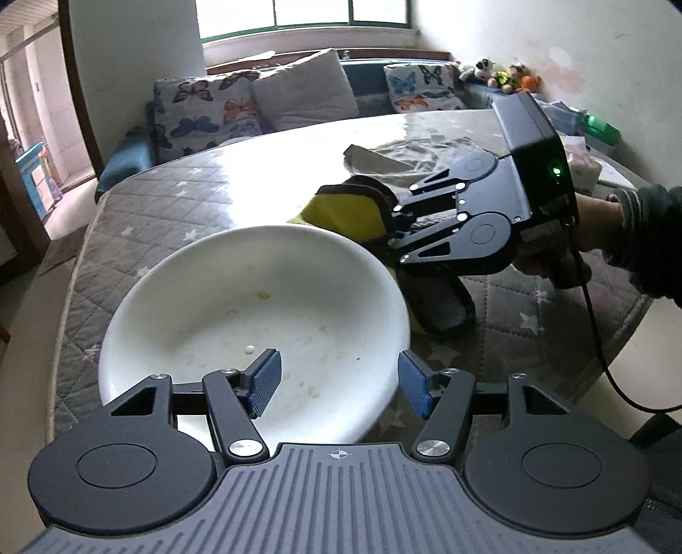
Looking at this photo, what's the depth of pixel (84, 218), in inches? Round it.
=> 72in
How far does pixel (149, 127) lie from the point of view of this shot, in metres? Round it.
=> 1.40m
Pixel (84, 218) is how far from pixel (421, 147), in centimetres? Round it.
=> 248cm
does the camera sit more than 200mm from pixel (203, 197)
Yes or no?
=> Yes
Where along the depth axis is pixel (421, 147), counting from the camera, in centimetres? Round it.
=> 52cm
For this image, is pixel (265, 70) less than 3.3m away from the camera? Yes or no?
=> Yes
